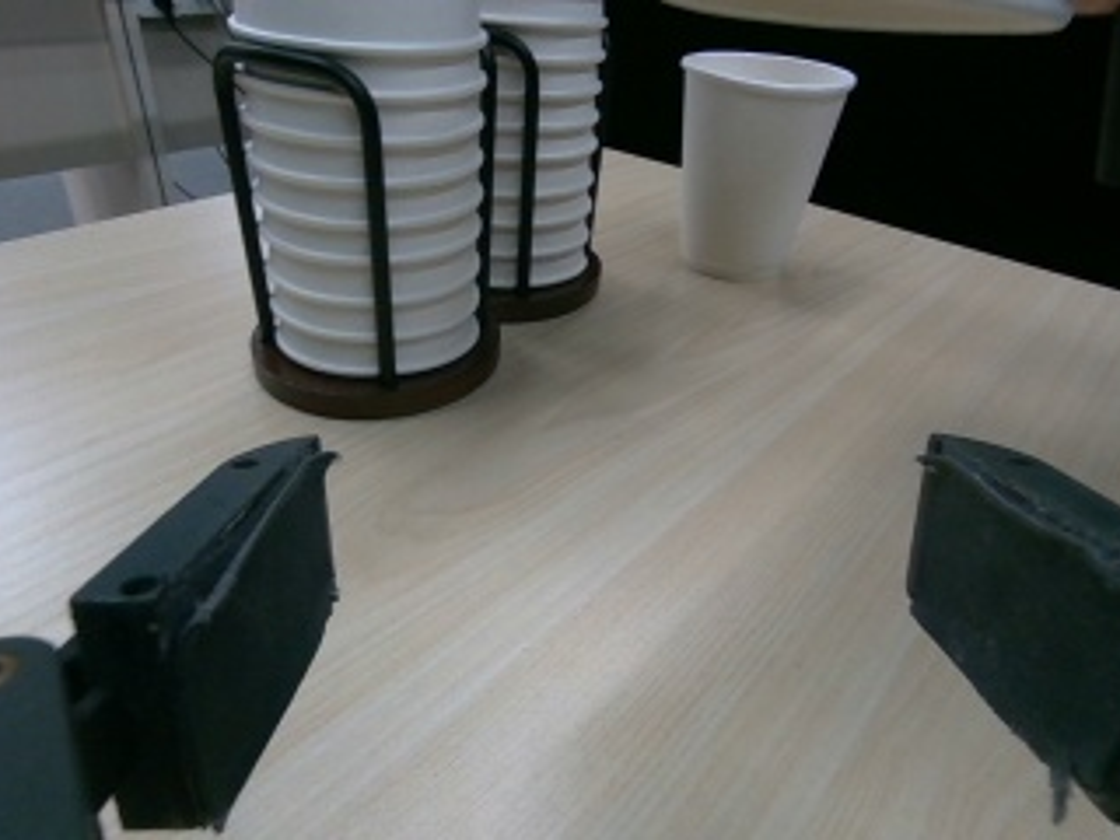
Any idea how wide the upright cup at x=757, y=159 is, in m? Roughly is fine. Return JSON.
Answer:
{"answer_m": 0.07}
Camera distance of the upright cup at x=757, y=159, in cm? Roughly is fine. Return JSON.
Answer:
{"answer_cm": 38}
